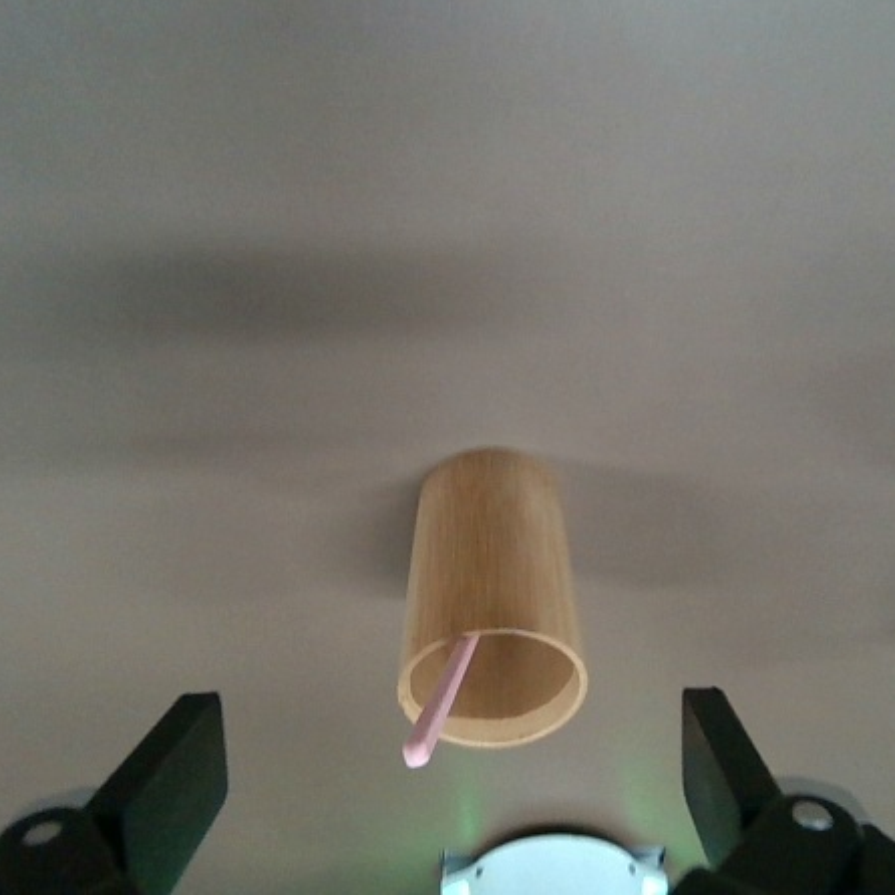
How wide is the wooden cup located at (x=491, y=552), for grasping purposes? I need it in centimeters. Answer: ~7.5cm
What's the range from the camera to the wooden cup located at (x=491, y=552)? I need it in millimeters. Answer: ~350mm
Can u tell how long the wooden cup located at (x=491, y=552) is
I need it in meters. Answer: ~0.146m
